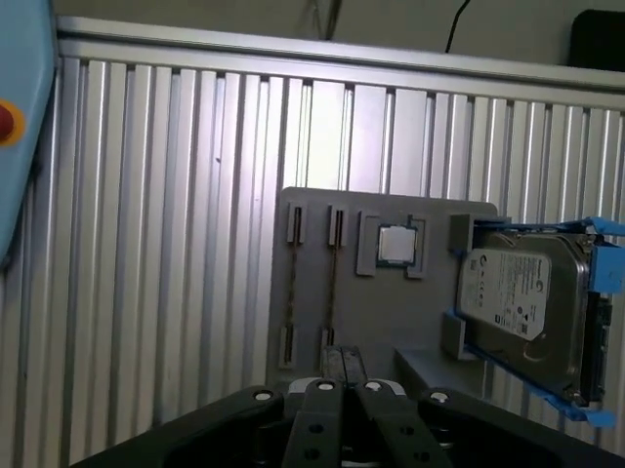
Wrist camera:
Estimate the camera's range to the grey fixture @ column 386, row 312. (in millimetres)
about 358 millimetres
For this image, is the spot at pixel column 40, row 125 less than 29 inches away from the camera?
yes
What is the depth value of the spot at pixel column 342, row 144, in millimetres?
about 358 millimetres
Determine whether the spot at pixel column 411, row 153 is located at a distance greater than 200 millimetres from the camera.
yes
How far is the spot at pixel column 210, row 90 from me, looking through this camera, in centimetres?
about 35 centimetres
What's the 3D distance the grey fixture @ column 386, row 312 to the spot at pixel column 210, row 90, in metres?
about 0.26 metres
